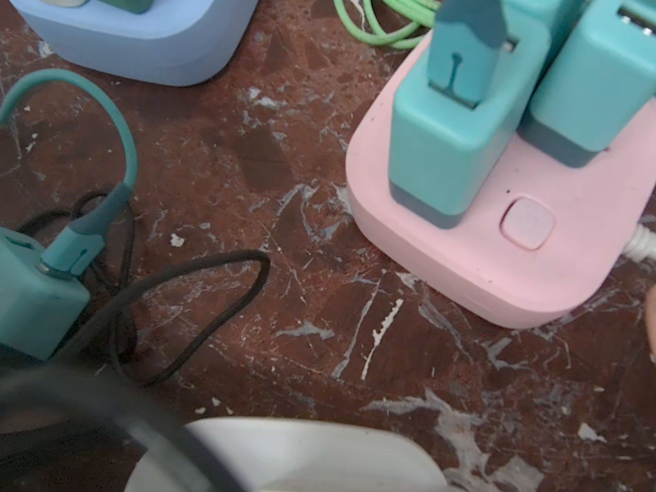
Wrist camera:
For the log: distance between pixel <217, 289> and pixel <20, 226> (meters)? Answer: 0.090 m
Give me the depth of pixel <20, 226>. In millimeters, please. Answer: 191 mm
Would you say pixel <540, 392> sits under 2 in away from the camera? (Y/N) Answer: N
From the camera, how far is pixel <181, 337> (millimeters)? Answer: 168 mm
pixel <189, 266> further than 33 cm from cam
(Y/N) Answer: N
